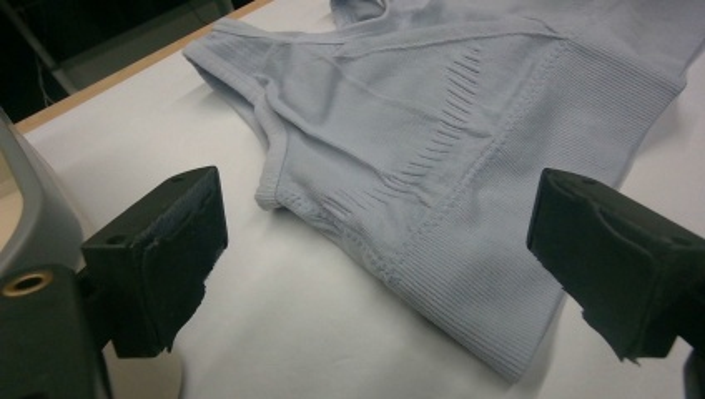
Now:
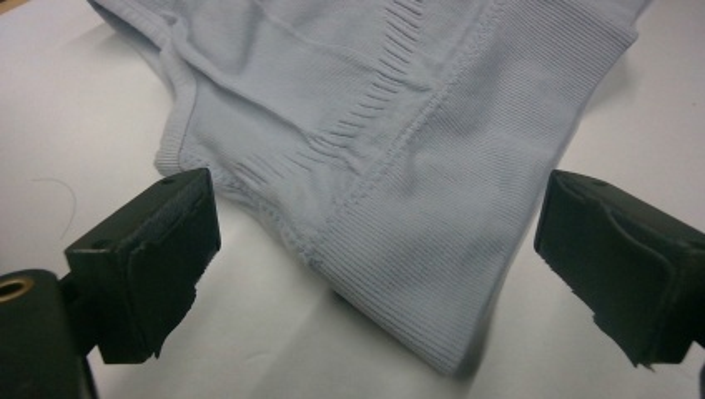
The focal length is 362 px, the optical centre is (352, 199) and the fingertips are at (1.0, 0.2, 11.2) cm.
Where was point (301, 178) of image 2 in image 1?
[380, 210]
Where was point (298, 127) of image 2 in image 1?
[374, 167]
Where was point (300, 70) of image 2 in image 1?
[373, 120]
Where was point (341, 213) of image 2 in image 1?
[416, 239]
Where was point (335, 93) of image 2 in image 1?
[404, 140]
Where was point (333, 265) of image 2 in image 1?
[410, 282]
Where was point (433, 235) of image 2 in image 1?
[497, 259]
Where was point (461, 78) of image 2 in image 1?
[517, 125]
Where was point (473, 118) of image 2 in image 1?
[529, 160]
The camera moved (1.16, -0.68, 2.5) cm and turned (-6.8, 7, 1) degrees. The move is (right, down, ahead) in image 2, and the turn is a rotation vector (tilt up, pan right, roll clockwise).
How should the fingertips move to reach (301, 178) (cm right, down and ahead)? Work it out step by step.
Same point in image 1: (380, 210)
Lens distortion: small
Without the rotation = (380, 210) rotated by (6.8, -7, -1) degrees = (335, 167)
Disparity in x = 335 − 301 = 34 px
Pixels from centre = 335 − 352 = -17 px
Depth = (focal length × move right − pixels from centre × move ahead) ÷ disparity = (362 × 1.16 − (-17) × 2.5) ÷ 34 = (419.92 − (-42.5)) ÷ 34 = 462.42 ÷ 34 = 13.6 cm
Right of the camera = (x − centre x) × depth ÷ focal length = (301 − 352) × 13.6 ÷ 362 = -1.9 cm
Down from the camera = (y − centre y) × depth ÷ focal length = (178 − 199) × 13.6 ÷ 362 = -0.8 cm
Offset = (right, down, depth) − fingertips = (-1.9, -0.8, 13.6) − (1.0, 0.2, 11.2) = (-2.9, -1.0, 2.4) cm
Would the fingertips close on that exact spot? no
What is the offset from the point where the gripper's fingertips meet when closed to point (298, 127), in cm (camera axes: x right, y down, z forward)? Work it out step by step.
Same point in image 1: (374, 167)
Lens distortion: small
Without the rotation = (374, 167) rotated by (6.8, -7, -1) degrees = (329, 123)
Disparity in x = 329 − 298 = 31 px
Pixels from centre = 329 − 352 = -23 px
Depth = (focal length × move right − pixels from centre × move ahead) ÷ disparity = (362 × 1.16 − (-23) × 2.5) ÷ 31 = (419.92 − (-57.5)) ÷ 31 = 477.42 ÷ 31 = 15.4 cm
Right of the camera = (x − centre x) × depth ÷ focal length = (298 − 352) × 15.4 ÷ 362 = -2.3 cm
Down from the camera = (y − centre y) × depth ÷ focal length = (127 − 199) × 15.4 ÷ 362 = -3.1 cm
Offset = (right, down, depth) − fingertips = (-2.3, -3.1, 15.4) − (1.0, 0.2, 11.2) = (-3.3, -3.3, 4.2) cm
Would the fingertips close on that exact spot? no
